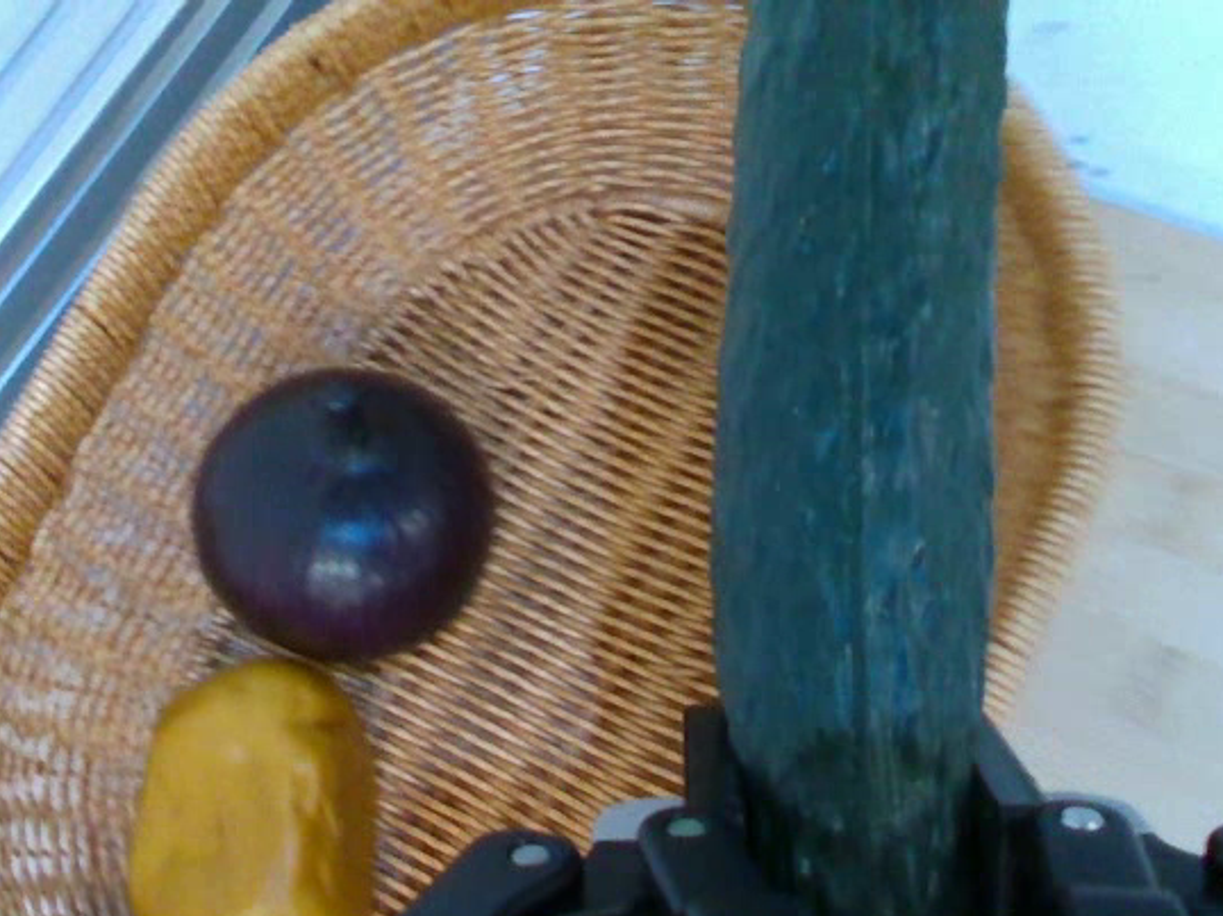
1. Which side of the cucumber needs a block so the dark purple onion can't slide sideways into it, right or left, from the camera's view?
Left
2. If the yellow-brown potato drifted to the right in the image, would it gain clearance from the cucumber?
No
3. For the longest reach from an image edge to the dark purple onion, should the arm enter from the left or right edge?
Right
